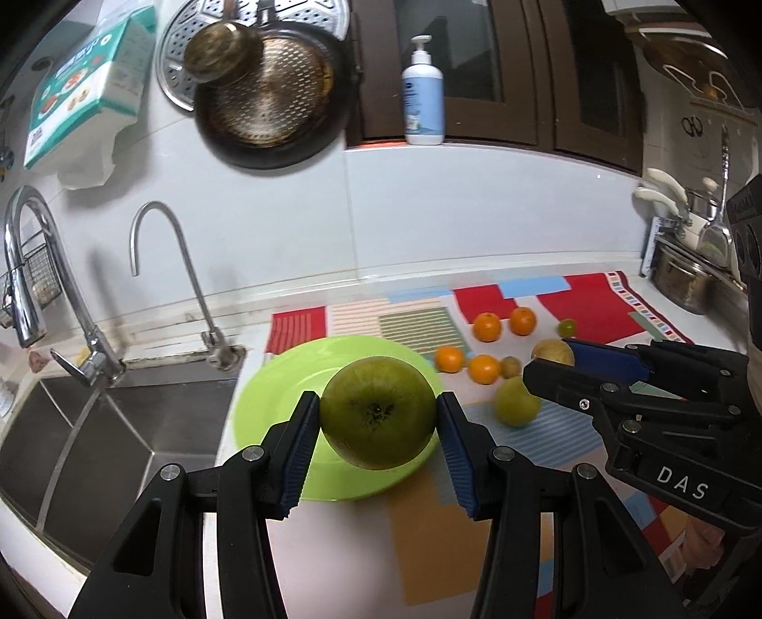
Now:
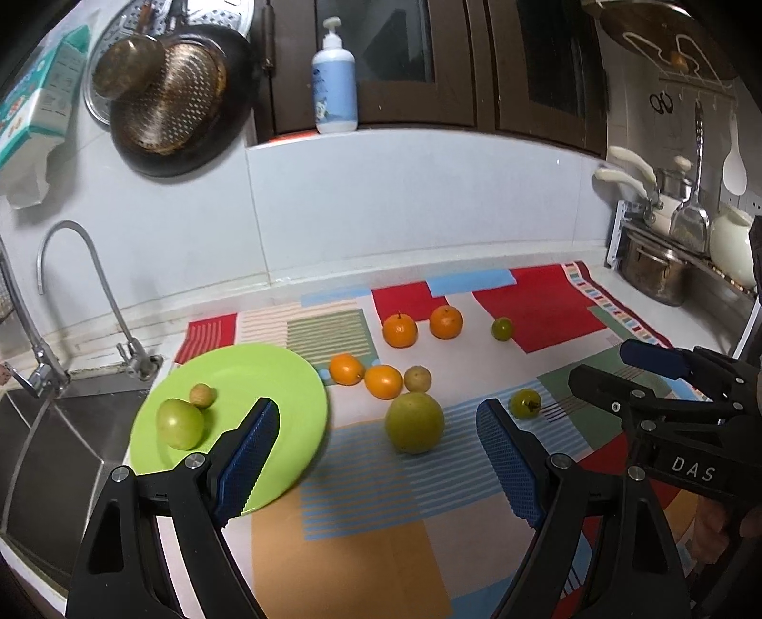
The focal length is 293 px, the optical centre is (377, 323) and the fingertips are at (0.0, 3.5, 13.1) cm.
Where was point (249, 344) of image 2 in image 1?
[347, 336]
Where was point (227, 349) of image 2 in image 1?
[328, 339]
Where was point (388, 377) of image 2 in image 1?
[490, 365]
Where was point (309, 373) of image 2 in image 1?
[418, 361]
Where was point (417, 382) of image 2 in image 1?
[513, 370]
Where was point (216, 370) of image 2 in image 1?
[329, 358]
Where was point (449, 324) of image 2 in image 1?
[526, 322]
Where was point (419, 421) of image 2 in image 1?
[526, 400]
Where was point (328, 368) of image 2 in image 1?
[434, 357]
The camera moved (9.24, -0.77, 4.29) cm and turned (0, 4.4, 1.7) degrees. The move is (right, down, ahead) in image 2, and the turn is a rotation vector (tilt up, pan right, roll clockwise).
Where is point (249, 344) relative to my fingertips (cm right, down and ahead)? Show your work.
Same point in image 1: (347, 336)
Lens distortion: too large to triangulate
Depth by eye ≈ 33.1 cm
Right of the camera ≈ -15.6 cm
Down from the camera ≈ 2.6 cm
From the fingertips = (right, down, depth) - fingertips = (-15.6, 2.6, 33.1) - (0.0, 3.5, 13.1) = (-15.6, -0.9, 20.0) cm
Would closing now pinch that exact spot? no
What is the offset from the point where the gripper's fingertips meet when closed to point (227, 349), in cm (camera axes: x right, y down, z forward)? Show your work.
Same point in image 1: (328, 339)
Lens distortion: too large to triangulate
Depth by eye ≈ 32.7 cm
Right of the camera ≈ -18.5 cm
Down from the camera ≈ 3.2 cm
From the fingertips = (right, down, depth) - fingertips = (-18.5, 3.2, 32.7) - (0.0, 3.5, 13.1) = (-18.5, -0.3, 19.6) cm
Would closing now pinch that exact spot? no
